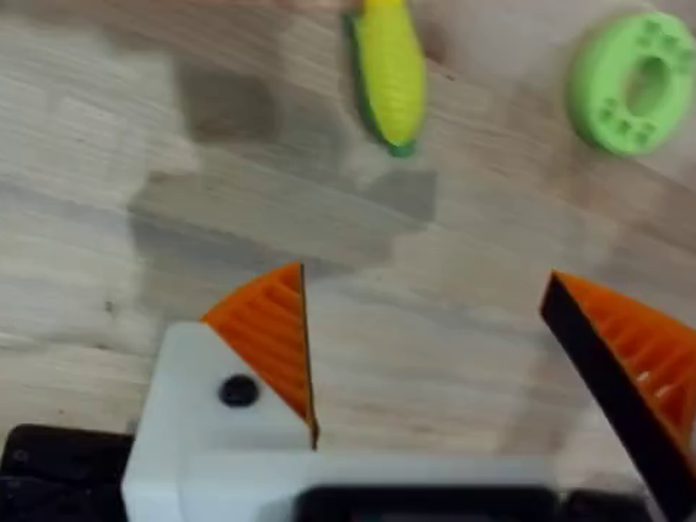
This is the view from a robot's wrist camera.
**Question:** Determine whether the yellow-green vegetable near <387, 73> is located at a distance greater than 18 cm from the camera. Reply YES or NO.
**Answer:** YES

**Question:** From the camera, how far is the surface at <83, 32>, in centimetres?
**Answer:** Somewhere near 25.3 cm.

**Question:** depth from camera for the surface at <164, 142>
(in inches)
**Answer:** Roughly 11.2 in.

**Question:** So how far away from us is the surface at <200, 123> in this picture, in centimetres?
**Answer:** Around 28.8 cm.

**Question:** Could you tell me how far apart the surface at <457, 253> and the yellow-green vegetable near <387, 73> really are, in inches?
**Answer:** My estimate is 5.7 in.

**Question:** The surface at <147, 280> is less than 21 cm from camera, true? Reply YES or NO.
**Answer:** NO

